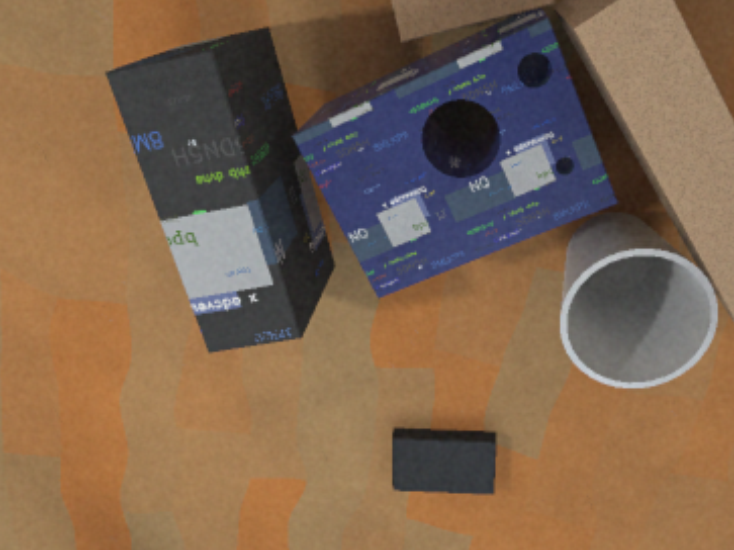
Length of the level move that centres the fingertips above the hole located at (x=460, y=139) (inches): 0.5
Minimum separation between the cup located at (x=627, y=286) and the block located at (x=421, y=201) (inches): 0.7
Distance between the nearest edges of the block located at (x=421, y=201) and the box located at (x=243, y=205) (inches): 0.6
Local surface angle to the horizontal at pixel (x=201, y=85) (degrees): 0
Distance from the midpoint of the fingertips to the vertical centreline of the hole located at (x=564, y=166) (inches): 1.6
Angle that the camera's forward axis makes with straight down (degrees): 25
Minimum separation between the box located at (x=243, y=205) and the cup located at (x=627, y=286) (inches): 4.5
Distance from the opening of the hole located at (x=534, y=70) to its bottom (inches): 0.6
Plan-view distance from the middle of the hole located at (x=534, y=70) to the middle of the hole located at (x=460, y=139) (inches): 1.6
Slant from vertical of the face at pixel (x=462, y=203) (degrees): 90
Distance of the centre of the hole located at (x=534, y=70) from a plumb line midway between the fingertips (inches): 1.8
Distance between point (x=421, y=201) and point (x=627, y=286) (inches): 5.5
